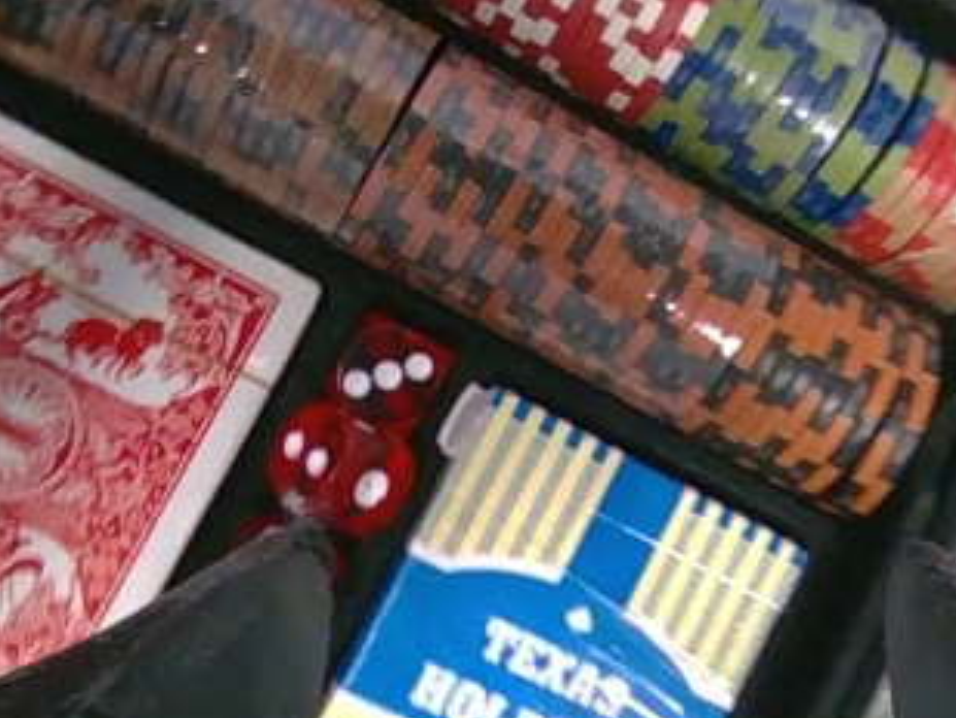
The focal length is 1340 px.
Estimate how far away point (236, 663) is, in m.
0.117
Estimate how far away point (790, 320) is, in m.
0.225
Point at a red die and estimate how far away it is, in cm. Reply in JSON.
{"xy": [391, 376], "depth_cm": 22.9}
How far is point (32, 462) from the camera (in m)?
0.216
